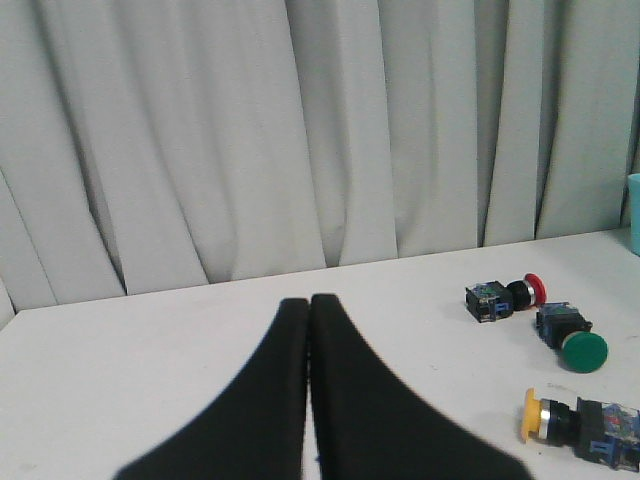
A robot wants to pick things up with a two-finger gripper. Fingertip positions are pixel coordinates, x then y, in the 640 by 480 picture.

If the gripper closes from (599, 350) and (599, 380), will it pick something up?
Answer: Yes

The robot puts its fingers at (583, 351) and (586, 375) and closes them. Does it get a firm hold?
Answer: Yes

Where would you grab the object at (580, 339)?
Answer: [[533, 352], [636, 370]]

